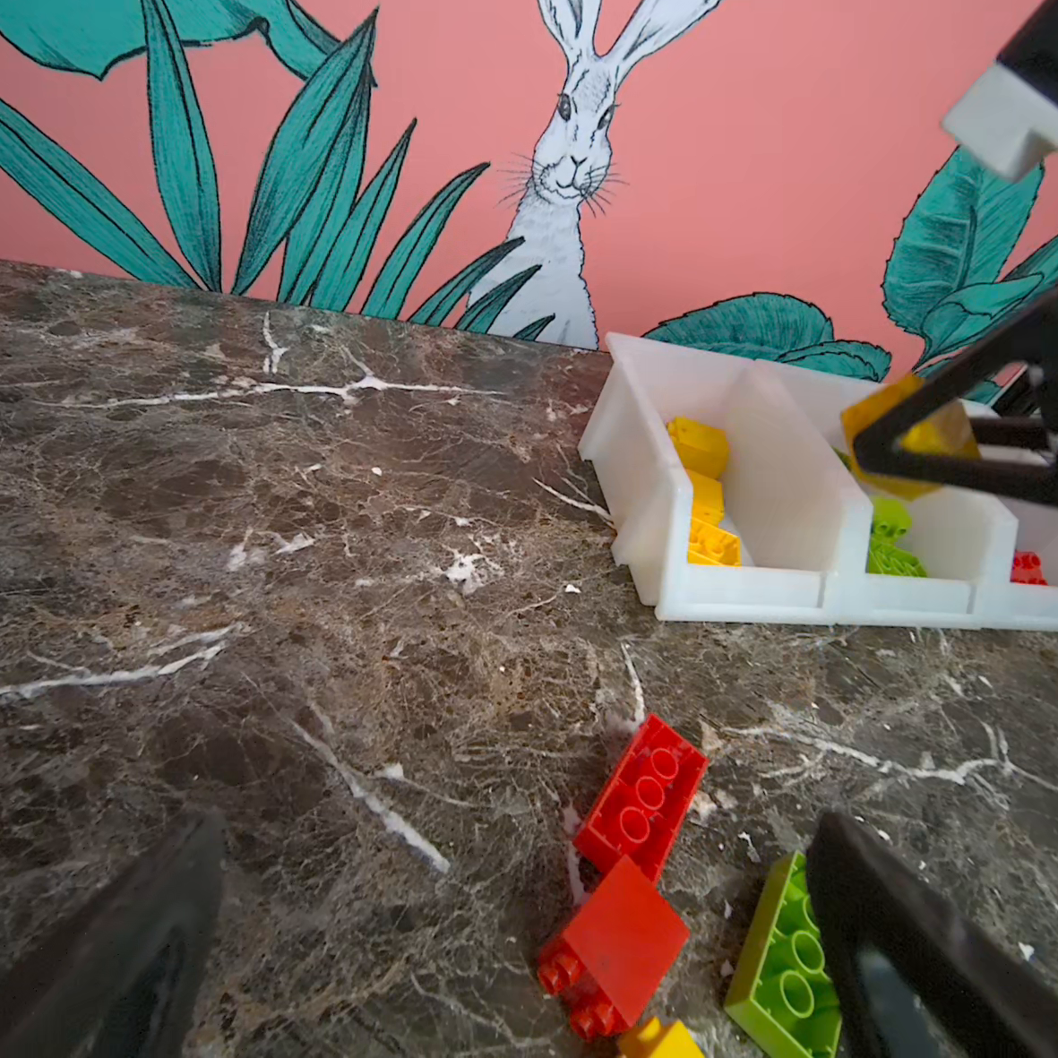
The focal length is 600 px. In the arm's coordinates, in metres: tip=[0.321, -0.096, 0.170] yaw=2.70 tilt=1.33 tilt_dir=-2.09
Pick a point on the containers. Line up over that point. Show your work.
Containers: at (745, 593)
Where the gripper would land: (374, 1045)
Offset right in the picture ≈ 0.167 m
Offset up in the picture ≈ 0.181 m
Picture right, in the arm's axes = (cos(yaw), sin(yaw)) = (cos(2.70), sin(2.70)) = (-0.904, 0.427)
Picture up, in the arm's axes = (-sin(yaw), cos(yaw)) = (-0.427, -0.904)
Move = offset right × picture right + offset up × picture up = 0.167 × (-0.904, 0.427) + 0.181 × (-0.427, -0.904) = (-0.228, -0.092) m
Target = tip + move = (0.321, -0.096) + (-0.228, -0.092) = (0.093, -0.188) m
Distance to move = √((-0.228)² + (-0.092)²) = 0.246 m
Lined up before the move (within 0.02 m)? 0.246 ≥ 0.02, so no
